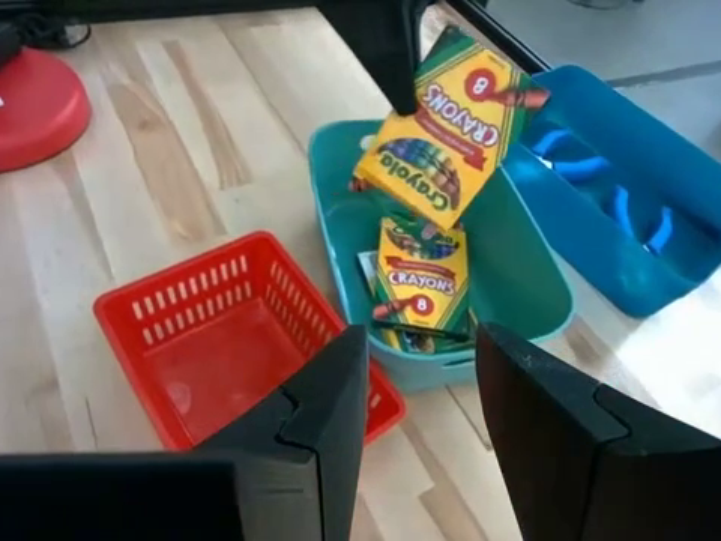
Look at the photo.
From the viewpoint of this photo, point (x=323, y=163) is 388 mm away.
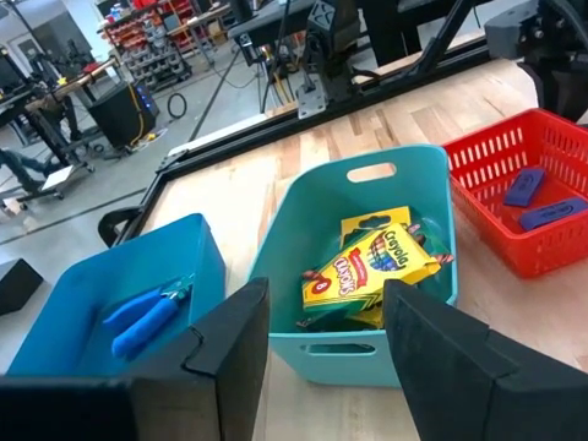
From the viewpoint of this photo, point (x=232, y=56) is 4296 mm away.
